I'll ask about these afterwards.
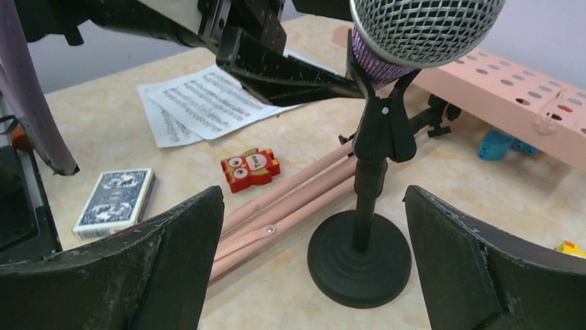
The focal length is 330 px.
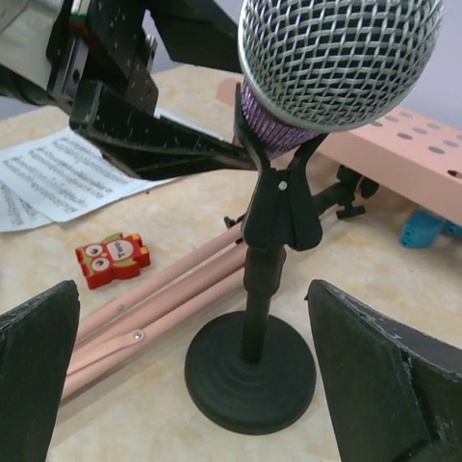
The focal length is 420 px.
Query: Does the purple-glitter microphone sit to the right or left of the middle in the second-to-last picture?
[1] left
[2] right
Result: [2]
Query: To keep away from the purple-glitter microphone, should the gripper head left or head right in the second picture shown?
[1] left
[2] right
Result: [1]
